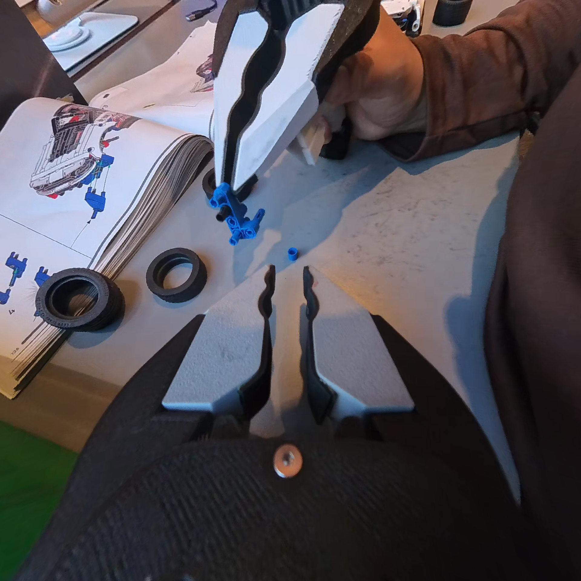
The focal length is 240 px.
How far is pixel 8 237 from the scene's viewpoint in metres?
0.20

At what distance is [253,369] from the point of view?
0.241 feet

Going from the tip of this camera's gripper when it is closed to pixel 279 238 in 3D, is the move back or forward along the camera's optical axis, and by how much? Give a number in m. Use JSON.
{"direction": "forward", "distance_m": 0.053}

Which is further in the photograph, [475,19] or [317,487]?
[475,19]

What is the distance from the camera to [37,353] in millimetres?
169

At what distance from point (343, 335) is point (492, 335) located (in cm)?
12.7

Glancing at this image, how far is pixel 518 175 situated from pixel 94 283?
0.981 feet

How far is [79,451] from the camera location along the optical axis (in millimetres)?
148

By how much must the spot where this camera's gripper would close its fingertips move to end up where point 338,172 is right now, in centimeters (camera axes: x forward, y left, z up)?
(8.2, -4.6, 9.8)

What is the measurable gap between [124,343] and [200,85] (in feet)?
1.07

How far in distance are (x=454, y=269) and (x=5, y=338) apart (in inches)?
12.88

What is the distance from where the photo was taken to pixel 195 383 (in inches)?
2.72

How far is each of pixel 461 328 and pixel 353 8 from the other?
0.604ft

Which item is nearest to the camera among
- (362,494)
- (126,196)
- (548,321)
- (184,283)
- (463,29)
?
(362,494)

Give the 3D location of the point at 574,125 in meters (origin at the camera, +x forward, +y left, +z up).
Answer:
(0.128, -0.150, 0.087)

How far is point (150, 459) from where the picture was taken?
0.05 metres

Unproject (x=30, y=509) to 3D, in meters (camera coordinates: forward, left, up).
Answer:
(0.080, 0.086, -0.072)

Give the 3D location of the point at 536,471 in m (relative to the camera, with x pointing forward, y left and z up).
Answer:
(0.121, -0.122, -0.089)

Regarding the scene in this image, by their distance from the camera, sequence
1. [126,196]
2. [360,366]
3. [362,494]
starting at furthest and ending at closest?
[126,196]
[360,366]
[362,494]

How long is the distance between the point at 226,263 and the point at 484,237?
204 millimetres

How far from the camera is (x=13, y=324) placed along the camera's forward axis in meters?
0.18

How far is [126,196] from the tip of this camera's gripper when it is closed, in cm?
16.0

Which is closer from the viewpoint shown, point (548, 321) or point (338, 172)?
point (548, 321)

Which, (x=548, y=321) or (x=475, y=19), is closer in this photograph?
(x=548, y=321)

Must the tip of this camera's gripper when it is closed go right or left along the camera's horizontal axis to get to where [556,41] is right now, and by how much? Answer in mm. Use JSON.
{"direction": "right", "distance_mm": 215}

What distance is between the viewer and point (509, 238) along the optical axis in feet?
0.48

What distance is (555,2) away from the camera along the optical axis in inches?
7.72
